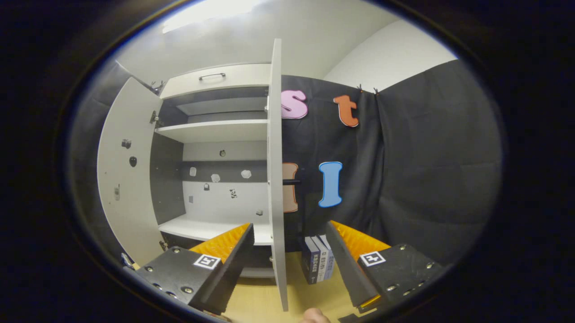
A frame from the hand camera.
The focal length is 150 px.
* **the spot at [223, 250] distance from viewpoint (mm):** 85
* **the spot at [319, 232] z distance from camera (mm):** 771
* **depth order the spot at [225, 262] vs the spot at [297, 261] - farther:** spot at [297, 261]
* **the spot at [297, 261] → the spot at [225, 262] length (mm):** 881
* **the spot at [285, 72] vs the spot at [321, 150] nearer:** spot at [321, 150]
* **the spot at [345, 109] depth from viewpoint (mm):** 797
* **direct distance the spot at [319, 232]–the spot at [345, 109] (mm):** 902
